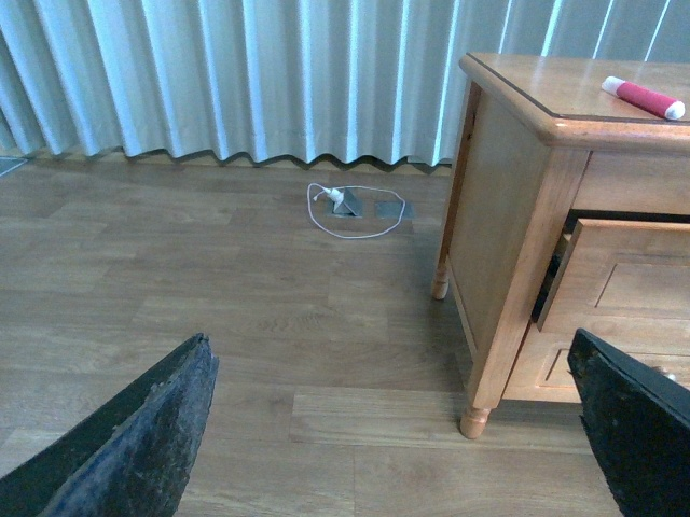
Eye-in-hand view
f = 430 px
**Are the camera and the surface at (344,156) separated by more than 300 cm? (Y/N)**
N.

**Between the surface at (344,156) and the surface at (337,42), what's the distance?**
39 cm.

**Where along the depth axis is the surface at (536,19), counting from the camera?**
134 cm.

